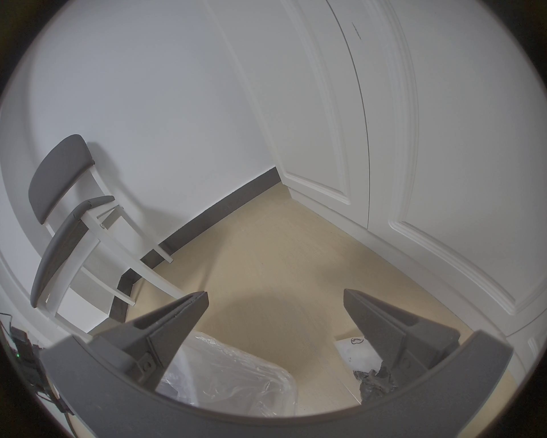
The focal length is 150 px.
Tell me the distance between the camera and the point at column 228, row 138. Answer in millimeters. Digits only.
616
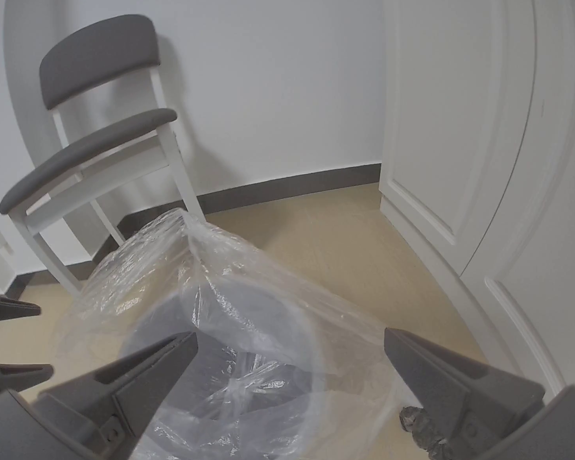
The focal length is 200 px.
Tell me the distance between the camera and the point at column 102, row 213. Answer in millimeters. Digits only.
557
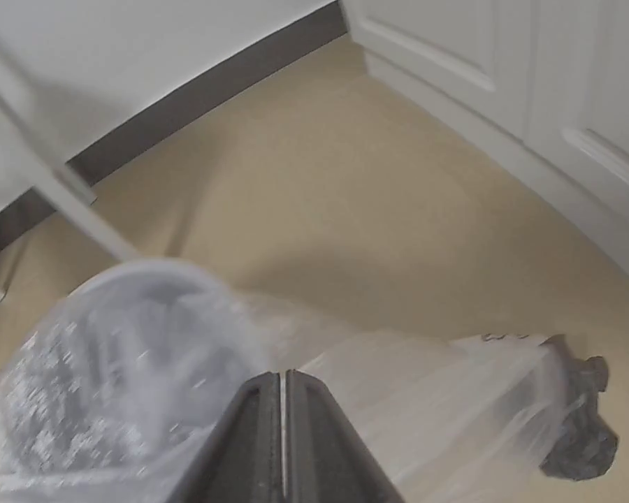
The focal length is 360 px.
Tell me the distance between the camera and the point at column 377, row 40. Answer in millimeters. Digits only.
545
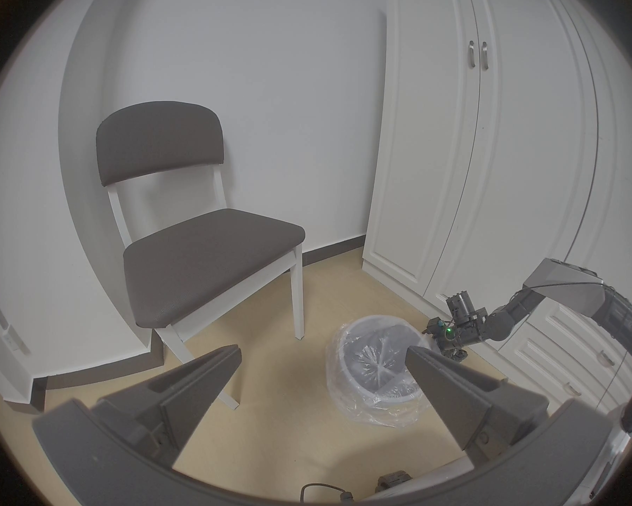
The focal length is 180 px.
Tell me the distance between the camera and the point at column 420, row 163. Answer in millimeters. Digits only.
592
